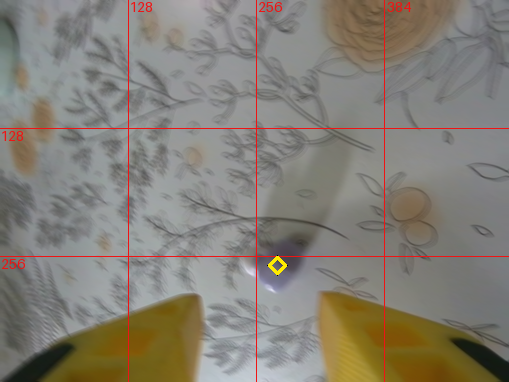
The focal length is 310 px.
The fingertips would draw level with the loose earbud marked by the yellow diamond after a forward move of 2.3 cm.
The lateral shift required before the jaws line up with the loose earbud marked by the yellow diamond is 0.7 cm to the right.
